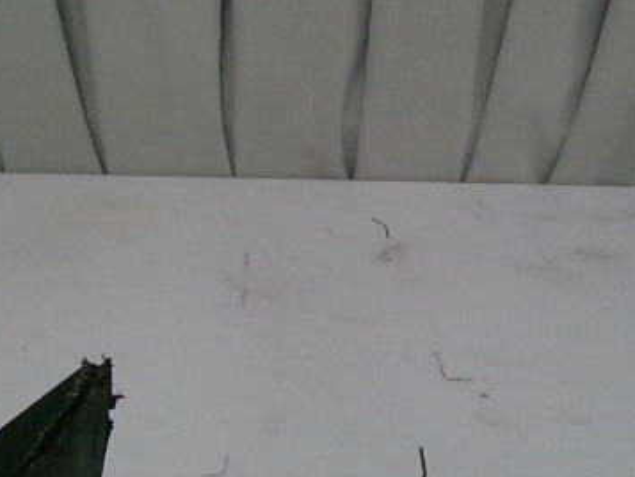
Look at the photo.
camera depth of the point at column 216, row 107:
645 mm
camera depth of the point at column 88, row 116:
664 mm
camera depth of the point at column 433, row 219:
649 mm
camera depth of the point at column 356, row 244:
608 mm
